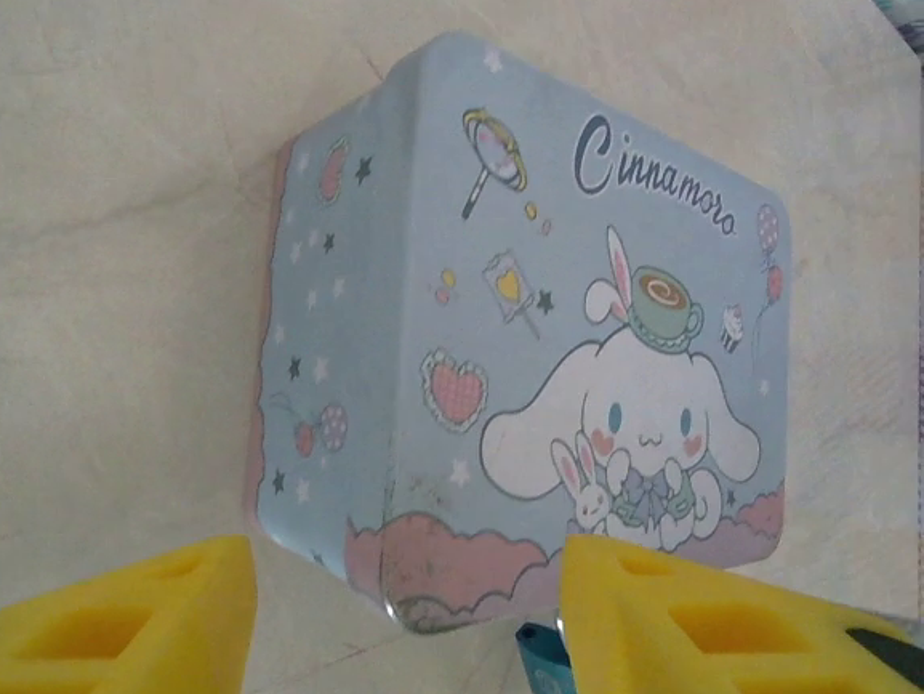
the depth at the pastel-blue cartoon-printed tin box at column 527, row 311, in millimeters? 144 millimeters
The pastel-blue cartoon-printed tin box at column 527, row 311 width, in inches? 5 inches
